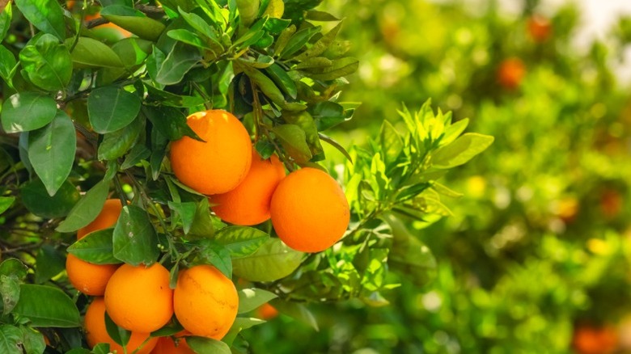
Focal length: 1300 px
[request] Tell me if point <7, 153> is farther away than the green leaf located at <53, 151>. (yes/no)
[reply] yes
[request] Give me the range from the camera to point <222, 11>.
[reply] 113.5 cm
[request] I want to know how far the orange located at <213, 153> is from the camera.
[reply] 113.8 cm
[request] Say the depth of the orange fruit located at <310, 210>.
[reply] 118.1 cm
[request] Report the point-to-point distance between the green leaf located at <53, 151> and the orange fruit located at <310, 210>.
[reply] 23.8 cm
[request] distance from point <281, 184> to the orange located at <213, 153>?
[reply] 8.7 cm
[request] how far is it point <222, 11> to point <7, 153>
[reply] 31.1 cm
